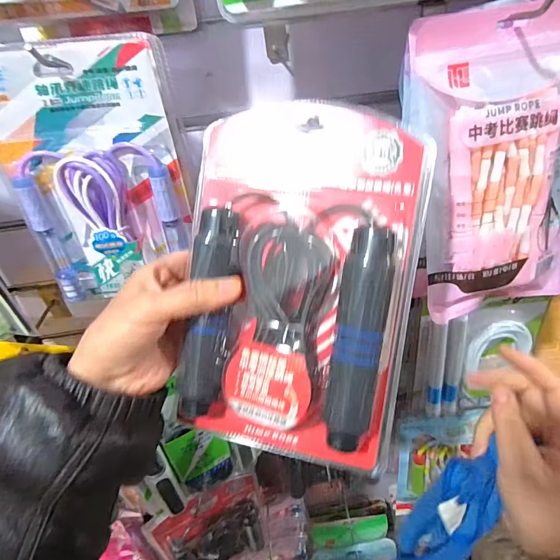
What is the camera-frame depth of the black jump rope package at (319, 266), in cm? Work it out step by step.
Edge pixels: (322, 101), (268, 452)
True size across the view ≈ 25.4 cm
Apparent size = √((322 − 268)² + (452 − 101)²) = 355 px
Focal length ≈ 390 px
Distance from the camera = focal length × true size / apparent size = 390 × 25.4 / 355 = 27.9 cm
